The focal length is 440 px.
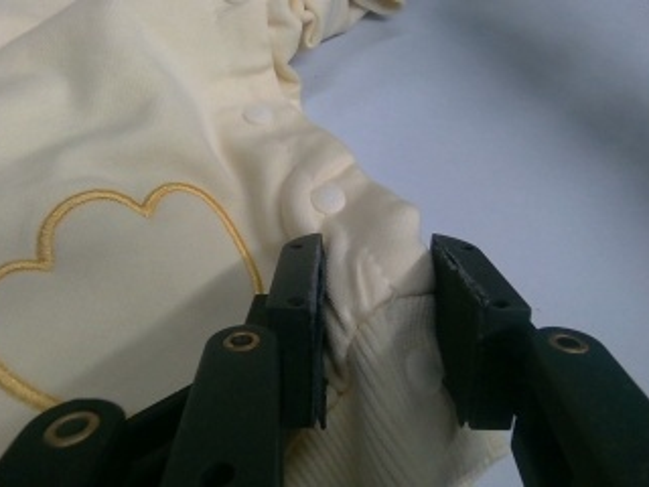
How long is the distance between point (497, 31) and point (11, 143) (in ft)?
0.85

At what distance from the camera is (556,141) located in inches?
8.77

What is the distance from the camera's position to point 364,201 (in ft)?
0.33

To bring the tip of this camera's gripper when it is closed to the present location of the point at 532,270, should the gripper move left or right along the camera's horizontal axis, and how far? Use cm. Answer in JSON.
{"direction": "right", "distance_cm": 6.9}

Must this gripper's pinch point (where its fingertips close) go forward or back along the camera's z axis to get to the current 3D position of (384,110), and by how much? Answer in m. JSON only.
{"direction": "forward", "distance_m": 0.075}

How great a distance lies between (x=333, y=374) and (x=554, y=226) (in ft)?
0.49

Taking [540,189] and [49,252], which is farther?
[540,189]

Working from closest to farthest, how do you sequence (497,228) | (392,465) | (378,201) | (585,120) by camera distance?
(392,465)
(378,201)
(497,228)
(585,120)

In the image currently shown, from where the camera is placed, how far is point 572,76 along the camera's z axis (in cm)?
26.2

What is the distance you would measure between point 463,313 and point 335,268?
27 millimetres

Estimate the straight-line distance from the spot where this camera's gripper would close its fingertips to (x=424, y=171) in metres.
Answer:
0.08

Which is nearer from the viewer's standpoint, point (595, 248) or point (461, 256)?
point (461, 256)

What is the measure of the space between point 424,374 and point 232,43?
0.353 feet

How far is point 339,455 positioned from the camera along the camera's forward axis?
8.1 centimetres

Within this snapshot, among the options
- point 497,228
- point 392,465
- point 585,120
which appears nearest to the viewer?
point 392,465

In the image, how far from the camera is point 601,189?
0.21m

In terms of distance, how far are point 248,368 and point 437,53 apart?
0.21 m

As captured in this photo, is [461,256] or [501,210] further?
[501,210]

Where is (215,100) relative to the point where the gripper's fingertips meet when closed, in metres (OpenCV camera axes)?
(-0.044, -0.048, 0.011)

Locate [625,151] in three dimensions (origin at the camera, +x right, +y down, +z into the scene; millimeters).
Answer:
(170, -52, 241)

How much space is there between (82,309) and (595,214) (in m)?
0.21

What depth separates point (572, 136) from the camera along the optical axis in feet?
0.75

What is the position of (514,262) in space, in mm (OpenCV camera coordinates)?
(75, 8, 170)

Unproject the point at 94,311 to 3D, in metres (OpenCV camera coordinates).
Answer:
(-0.043, 0.013, 0.084)

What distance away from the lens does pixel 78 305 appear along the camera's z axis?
0.08m

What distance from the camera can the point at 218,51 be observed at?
0.13 meters

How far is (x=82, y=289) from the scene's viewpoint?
85 mm
